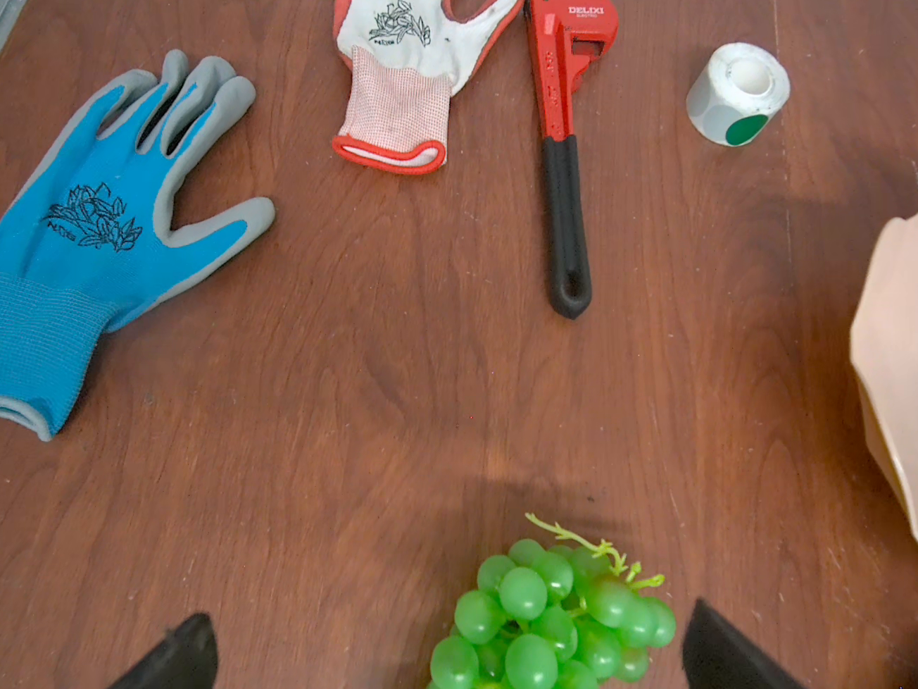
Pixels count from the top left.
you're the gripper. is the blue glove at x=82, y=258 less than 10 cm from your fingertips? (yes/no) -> no
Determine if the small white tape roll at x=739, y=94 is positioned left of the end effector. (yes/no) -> no
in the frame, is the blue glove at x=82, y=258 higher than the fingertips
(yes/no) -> yes
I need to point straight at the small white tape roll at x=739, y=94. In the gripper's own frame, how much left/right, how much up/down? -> 18.4 cm to the right and 9.5 cm up
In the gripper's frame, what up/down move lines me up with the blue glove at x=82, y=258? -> 2.1 cm up
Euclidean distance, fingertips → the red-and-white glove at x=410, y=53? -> 32.3 cm
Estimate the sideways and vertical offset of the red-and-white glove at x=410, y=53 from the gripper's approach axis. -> 2.3 cm to the left and 11.7 cm up
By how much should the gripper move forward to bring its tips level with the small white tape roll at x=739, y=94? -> 27.3 cm
